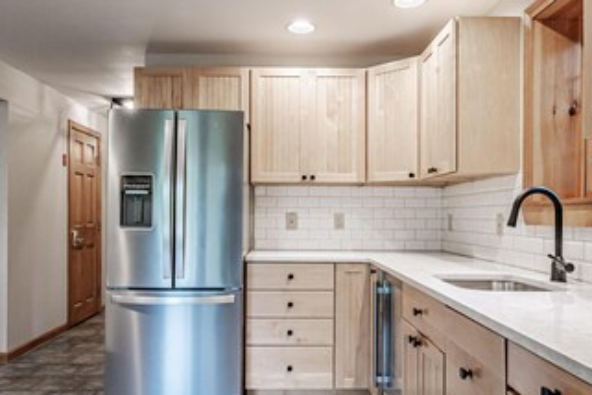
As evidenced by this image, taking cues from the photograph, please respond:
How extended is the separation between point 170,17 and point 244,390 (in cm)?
234

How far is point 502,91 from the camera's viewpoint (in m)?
2.65

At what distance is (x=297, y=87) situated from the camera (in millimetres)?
3576

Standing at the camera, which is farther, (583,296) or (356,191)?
(356,191)

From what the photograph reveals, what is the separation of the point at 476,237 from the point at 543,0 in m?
1.36

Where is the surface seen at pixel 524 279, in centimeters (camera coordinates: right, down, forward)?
(97, 35, 216)

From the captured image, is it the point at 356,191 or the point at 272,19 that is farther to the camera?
the point at 356,191

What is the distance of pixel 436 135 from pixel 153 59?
7.38 ft

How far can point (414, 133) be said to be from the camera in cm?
328

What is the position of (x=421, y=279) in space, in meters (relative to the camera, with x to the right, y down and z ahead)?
(0.51, 0.34, 2.09)

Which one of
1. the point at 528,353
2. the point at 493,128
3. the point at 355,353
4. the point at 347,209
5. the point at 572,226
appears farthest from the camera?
the point at 347,209

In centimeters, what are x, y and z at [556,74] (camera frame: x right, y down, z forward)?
(123, -58, 245)

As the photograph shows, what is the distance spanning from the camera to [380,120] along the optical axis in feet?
11.5

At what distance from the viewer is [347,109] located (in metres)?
3.57

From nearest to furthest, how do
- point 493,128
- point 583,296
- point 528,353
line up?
point 528,353, point 583,296, point 493,128

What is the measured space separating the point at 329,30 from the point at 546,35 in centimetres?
137

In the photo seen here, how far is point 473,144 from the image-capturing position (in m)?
2.65

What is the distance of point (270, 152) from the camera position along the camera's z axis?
3564 millimetres

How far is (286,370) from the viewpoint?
10.4 feet

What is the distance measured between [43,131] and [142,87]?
5.98 feet

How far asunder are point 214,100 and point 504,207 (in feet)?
6.61

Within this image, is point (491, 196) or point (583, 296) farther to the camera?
point (491, 196)

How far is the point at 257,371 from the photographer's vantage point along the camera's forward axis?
319 cm
